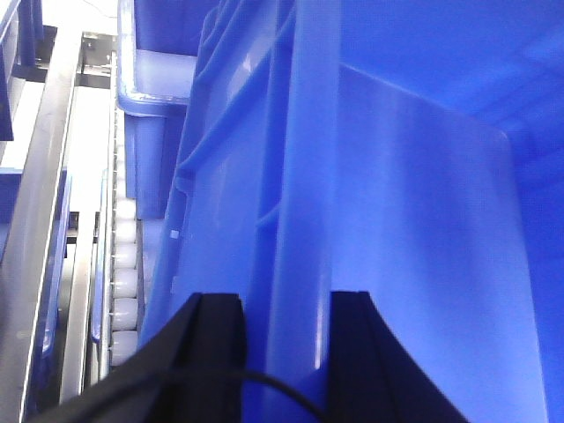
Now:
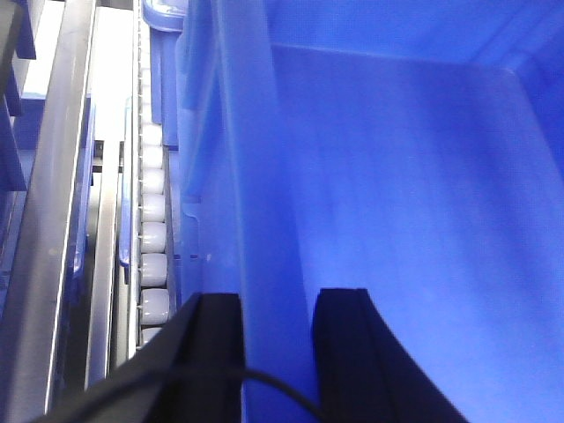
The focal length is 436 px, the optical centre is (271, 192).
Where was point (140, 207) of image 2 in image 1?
[112, 283]
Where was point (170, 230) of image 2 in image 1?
[142, 305]
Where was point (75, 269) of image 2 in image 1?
[44, 348]
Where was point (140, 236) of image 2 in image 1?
[111, 313]
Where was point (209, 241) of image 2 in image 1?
hidden
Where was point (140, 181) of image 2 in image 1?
[113, 256]
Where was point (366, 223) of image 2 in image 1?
hidden
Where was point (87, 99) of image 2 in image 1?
[63, 172]
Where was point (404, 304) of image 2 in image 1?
hidden
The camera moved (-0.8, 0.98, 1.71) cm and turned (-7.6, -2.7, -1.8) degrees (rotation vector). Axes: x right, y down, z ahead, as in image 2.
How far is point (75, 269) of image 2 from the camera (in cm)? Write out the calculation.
Match in image 1: (44, 348)
Lens distortion: small
Corrected for the turn = (44, 348) rotated by (7.6, 2.7, 1.8) degrees = (73, 276)
Parallax in y = 276 - 269 = 7 px, too small to triangulate
Estimated depth ≈ 36.5 cm
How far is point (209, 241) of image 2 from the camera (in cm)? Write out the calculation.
Match in image 1: hidden, so can't triangulate
Estimated depth ≈ 25.7 cm
